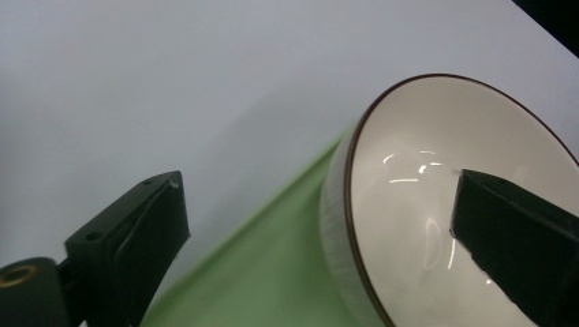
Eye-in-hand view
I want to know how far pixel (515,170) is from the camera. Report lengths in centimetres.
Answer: roughly 14.1 centimetres
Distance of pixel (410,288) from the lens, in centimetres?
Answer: roughly 15.2 centimetres
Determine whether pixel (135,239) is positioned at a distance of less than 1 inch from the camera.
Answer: no
